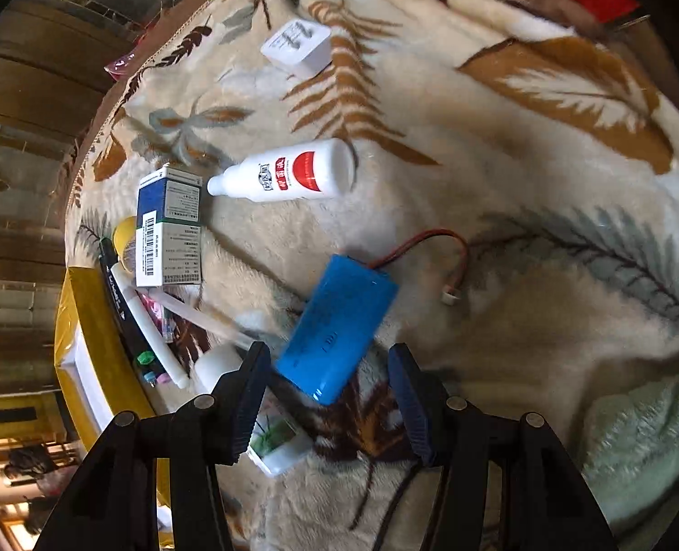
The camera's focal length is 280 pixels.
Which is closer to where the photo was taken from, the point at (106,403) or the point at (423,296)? the point at (423,296)
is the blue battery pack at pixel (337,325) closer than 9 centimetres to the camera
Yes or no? no
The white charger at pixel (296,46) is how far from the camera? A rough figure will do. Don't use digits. fourteen centimetres
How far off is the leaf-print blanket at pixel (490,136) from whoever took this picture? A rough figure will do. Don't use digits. eleven centimetres
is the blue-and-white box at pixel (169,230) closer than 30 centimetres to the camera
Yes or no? yes
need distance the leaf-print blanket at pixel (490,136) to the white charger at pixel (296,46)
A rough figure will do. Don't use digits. thirteen centimetres
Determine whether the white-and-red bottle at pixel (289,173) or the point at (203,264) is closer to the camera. the white-and-red bottle at pixel (289,173)
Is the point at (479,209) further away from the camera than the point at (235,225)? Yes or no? no
